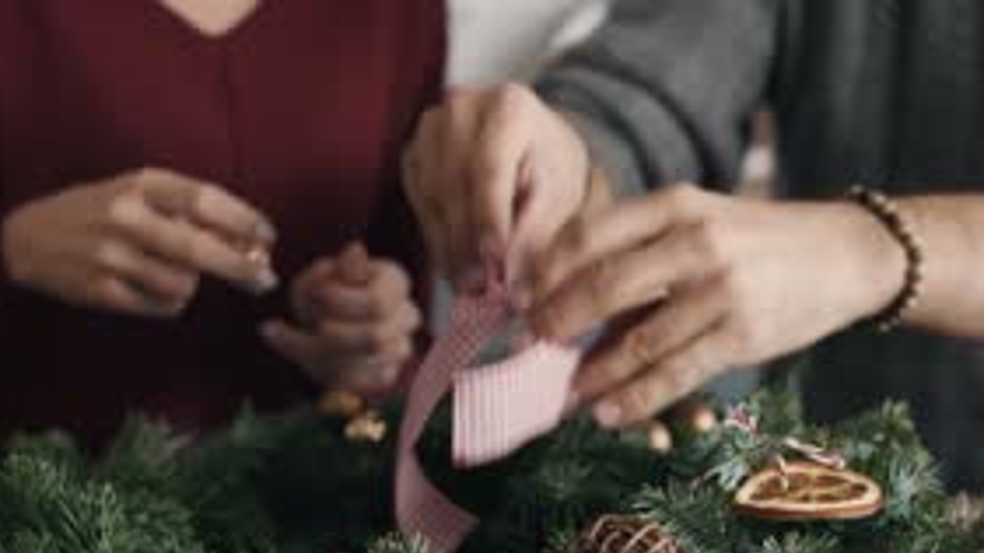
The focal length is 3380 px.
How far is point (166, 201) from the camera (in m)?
1.670
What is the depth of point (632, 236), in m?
1.356
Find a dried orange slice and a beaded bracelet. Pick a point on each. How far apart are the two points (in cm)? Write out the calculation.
Dried orange slice: pixel (810, 495), depth: about 128.7 cm
Beaded bracelet: pixel (908, 250), depth: about 144.8 cm
Offset in the image plane: about 11.9 cm
Depth offset = 144.8 - 128.7 = 16.1 cm
Straight-line distance = sqrt(offset in the image plane^2 + depth offset^2) = sqrt(11.9^2 + 16.1^2) = 20.0 cm
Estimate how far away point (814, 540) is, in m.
1.265
